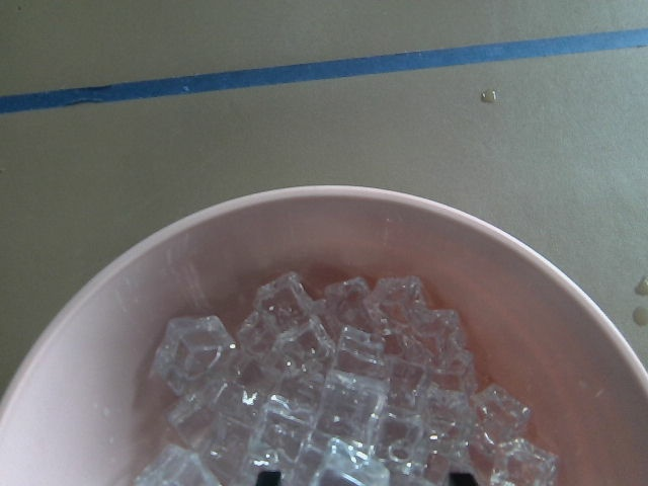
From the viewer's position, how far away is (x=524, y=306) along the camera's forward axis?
155mm

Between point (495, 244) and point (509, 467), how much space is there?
9.6 centimetres

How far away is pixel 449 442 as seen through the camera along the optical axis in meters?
0.182

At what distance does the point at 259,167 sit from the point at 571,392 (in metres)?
0.175

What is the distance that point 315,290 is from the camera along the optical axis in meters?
0.201

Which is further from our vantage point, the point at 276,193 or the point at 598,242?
the point at 598,242

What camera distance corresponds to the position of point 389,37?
0.853 feet

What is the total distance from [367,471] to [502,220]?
5.62 inches

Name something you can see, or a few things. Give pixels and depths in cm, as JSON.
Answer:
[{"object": "ice", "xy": [334, 405], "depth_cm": 18.1}]

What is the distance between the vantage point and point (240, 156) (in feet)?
0.822

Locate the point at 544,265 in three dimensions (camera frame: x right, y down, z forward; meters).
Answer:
(0.065, 0.007, 0.138)

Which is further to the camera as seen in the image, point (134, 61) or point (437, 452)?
point (134, 61)

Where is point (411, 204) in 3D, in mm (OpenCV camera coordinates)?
(26, -11, 143)

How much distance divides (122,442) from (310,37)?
0.220m

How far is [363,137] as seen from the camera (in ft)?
0.823

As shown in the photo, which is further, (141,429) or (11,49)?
(11,49)

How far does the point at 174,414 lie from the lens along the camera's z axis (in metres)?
0.192

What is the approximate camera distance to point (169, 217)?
246mm
